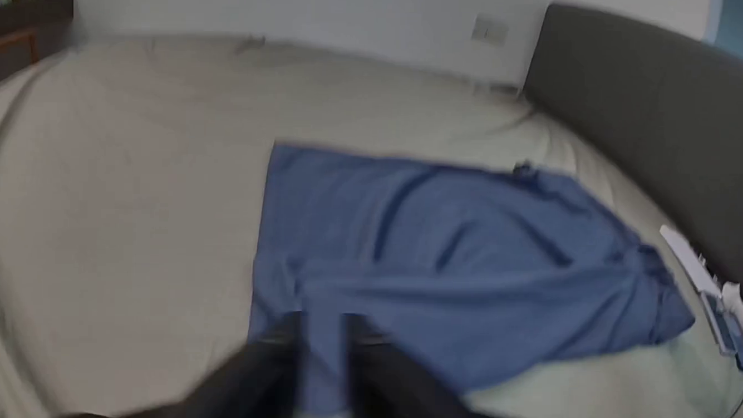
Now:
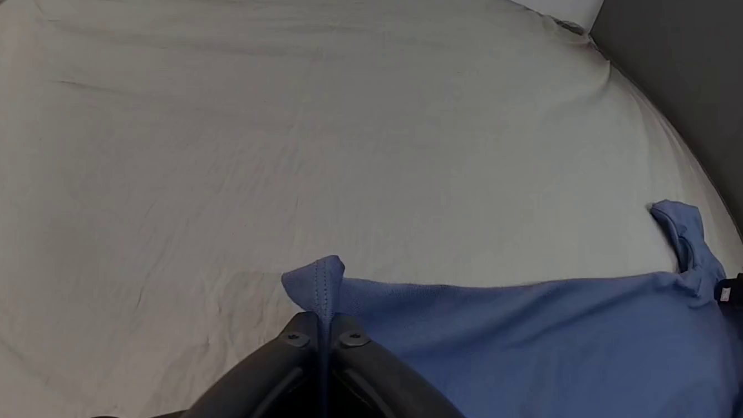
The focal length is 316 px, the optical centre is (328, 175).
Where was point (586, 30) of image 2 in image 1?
[519, 88]
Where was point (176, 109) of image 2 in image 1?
[232, 135]
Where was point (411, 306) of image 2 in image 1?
[349, 203]
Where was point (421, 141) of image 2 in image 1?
[358, 151]
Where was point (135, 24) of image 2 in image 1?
[189, 93]
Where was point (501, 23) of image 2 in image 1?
[433, 91]
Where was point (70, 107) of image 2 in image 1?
[166, 131]
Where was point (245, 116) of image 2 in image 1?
[269, 140]
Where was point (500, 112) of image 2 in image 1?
[411, 139]
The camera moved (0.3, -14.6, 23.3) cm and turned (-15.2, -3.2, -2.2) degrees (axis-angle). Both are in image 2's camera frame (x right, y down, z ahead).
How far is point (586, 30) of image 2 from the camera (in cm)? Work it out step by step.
In image 1: (519, 88)
Lens distortion: too large to triangulate
Depth ~ 89.4 cm
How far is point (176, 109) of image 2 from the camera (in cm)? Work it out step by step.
In image 1: (232, 135)
Lens distortion: too large to triangulate
Depth ~ 24.6 cm
